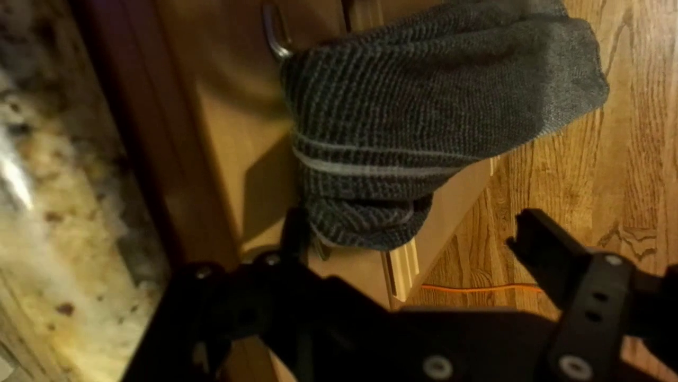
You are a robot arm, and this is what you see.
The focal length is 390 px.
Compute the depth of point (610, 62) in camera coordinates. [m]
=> 0.793 metres
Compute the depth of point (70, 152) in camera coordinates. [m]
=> 0.088 metres
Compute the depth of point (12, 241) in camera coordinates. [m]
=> 0.086 metres
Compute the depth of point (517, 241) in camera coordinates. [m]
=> 0.161 metres
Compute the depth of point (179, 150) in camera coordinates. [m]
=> 0.141 metres
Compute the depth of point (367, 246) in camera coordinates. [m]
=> 0.186 metres
